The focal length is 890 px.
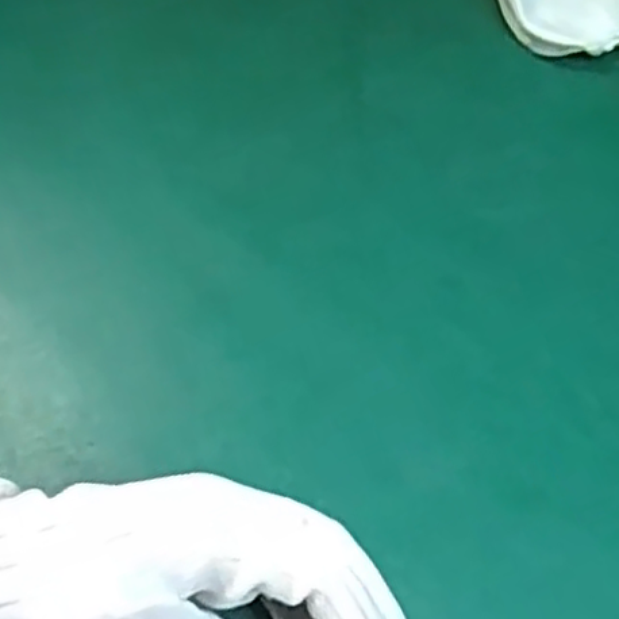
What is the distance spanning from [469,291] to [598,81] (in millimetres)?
157

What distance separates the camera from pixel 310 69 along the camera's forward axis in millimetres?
470

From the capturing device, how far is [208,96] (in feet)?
1.493

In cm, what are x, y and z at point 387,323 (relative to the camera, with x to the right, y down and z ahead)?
(3.5, 0.6, 40.2)

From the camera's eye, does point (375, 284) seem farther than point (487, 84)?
No

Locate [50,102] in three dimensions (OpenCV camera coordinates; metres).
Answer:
(-0.132, -0.106, 0.455)

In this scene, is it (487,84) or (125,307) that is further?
(487,84)

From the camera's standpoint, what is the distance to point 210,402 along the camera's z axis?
0.381m

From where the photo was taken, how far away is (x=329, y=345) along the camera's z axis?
397mm

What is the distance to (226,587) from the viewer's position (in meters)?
0.262

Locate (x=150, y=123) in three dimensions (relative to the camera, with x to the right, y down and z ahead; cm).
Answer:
(-7.9, -9.3, 44.6)

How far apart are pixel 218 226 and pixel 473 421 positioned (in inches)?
5.81

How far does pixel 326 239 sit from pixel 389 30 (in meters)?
0.145

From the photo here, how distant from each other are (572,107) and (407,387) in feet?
0.614

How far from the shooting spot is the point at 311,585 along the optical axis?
261 mm

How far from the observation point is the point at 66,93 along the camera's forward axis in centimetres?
45.8

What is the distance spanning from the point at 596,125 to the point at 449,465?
0.204 meters

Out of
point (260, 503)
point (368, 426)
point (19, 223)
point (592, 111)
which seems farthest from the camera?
point (592, 111)

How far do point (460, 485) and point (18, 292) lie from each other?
21.0cm

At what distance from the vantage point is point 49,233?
0.418 meters

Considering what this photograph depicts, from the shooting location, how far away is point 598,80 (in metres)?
0.475

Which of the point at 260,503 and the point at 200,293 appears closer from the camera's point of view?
the point at 260,503

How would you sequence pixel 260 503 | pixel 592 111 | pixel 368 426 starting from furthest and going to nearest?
pixel 592 111
pixel 368 426
pixel 260 503
